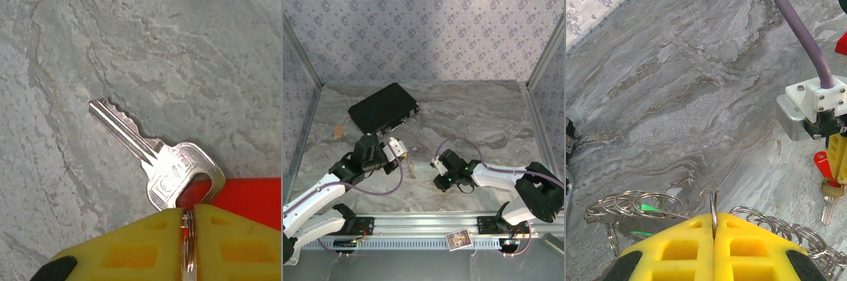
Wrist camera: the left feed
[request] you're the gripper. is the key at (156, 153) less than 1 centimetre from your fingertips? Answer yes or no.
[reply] no
